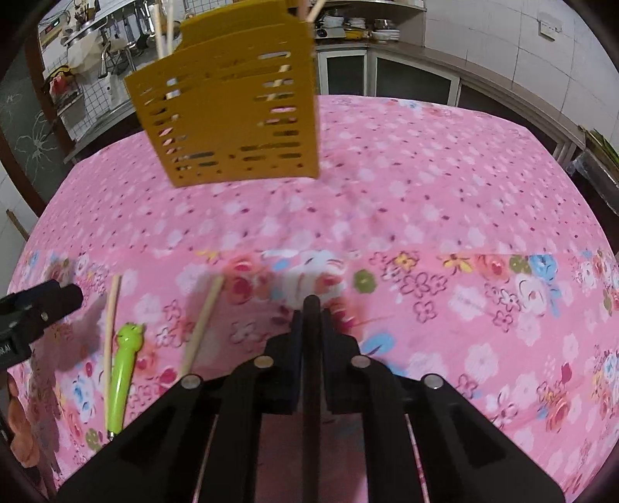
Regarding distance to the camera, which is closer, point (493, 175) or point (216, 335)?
point (216, 335)

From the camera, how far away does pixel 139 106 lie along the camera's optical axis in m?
0.130

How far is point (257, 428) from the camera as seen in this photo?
2.04 inches

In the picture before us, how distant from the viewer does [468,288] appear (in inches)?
4.99

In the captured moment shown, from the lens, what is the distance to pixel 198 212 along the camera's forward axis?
0.182m

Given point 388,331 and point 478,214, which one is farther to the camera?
point 478,214

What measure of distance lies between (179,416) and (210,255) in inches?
4.78

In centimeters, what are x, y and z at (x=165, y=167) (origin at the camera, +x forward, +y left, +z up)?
(18.9, 14.0, 8.4)

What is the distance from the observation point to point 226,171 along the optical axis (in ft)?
0.639

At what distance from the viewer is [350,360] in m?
0.081

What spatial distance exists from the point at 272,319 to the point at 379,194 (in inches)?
4.77

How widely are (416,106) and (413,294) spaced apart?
304 mm

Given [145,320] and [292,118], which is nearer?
[145,320]

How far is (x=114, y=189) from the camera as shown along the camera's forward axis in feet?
0.750

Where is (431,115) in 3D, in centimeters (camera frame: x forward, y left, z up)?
(26.6, -17.3, 19.8)

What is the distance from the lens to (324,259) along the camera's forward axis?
0.484 ft

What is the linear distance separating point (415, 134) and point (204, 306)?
27.3 centimetres
